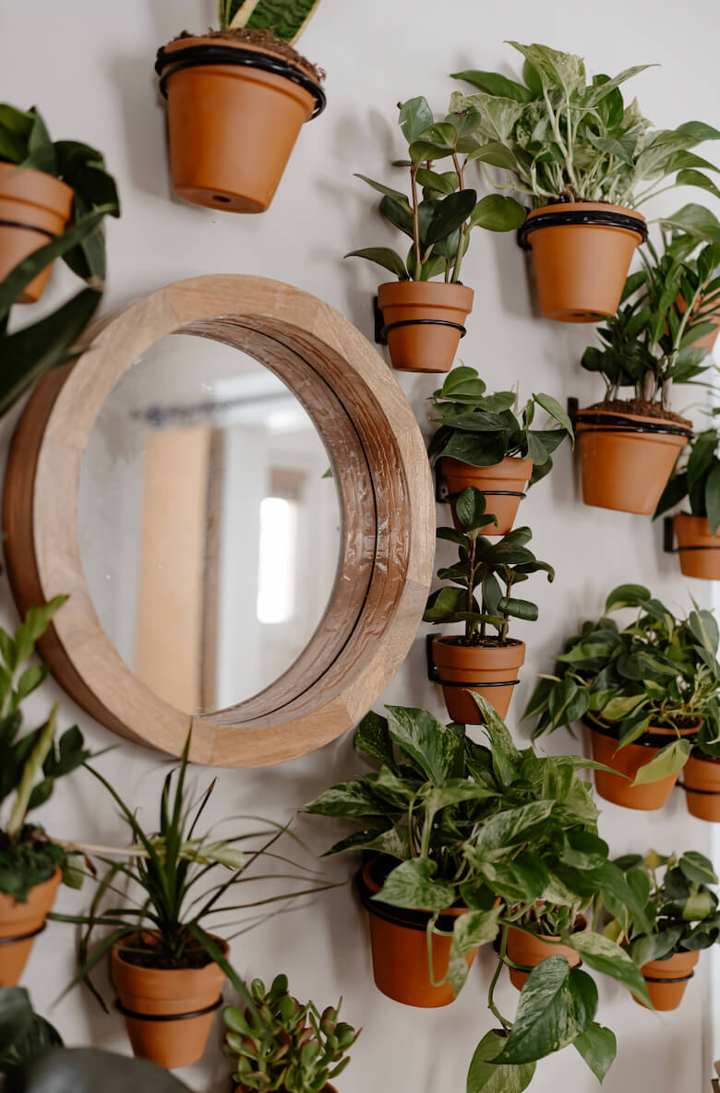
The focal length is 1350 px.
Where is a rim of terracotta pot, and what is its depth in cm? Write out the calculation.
Location: (238, 57)
Endpoints: (160, 48), (323, 90)
Span in pixels = √((323 − 160)² + (90 − 48)²) = 168 px
True span ≈ 14.1 cm
Distance from the camera = focal length × true span / span in pixels = 1350 × 14.1 / 168 = 113.3 cm
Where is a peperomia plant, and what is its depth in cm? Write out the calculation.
Location: (435, 199)
Endpoints: (426, 101), (428, 280)
Span in pixels = √((428 − 426)² + (280 − 101)²) = 179 px
True span ≈ 17.5 cm
Distance from the camera = focal length × true span / span in pixels = 1350 × 17.5 / 179 = 132.0 cm
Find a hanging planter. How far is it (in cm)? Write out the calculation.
Location: (406, 945)
Endpoints: (366, 862), (438, 1005)
Span in pixels = √((438 − 366)² + (1005 − 862)²) = 160 px
True span ≈ 15.1 cm
Distance from the camera = focal length × true span / span in pixels = 1350 × 15.1 / 160 = 127.4 cm
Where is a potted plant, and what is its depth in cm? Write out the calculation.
Location: (168, 925)
Endpoints: (159, 1062), (188, 738)
Span in pixels = √((188 − 159)² + (1062 − 738)²) = 325 px
True span ≈ 26.5 cm
Distance from the camera = focal length × true span / span in pixels = 1350 × 26.5 / 325 = 110.1 cm
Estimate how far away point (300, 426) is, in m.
1.33
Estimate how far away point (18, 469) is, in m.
1.10
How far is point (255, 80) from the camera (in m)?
1.13
